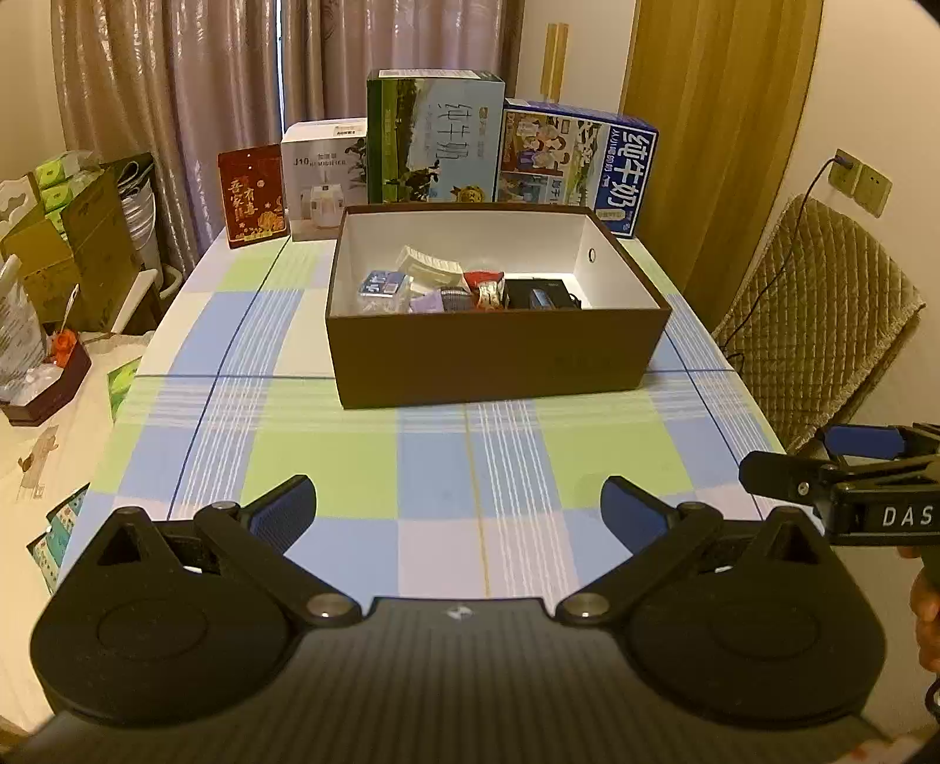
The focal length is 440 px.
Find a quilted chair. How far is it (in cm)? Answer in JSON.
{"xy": [822, 312], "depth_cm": 67.7}
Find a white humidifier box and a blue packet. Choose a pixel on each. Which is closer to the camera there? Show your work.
White humidifier box: at (324, 176), depth ≈ 60.6 cm
Blue packet: at (382, 286), depth ≈ 52.7 cm
Comparison: 52.7 < 60.6
Closer to the camera: blue packet
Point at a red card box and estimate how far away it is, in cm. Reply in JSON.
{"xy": [253, 193], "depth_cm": 60.9}
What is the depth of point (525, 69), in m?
1.141
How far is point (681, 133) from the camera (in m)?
0.713
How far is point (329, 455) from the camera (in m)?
0.401
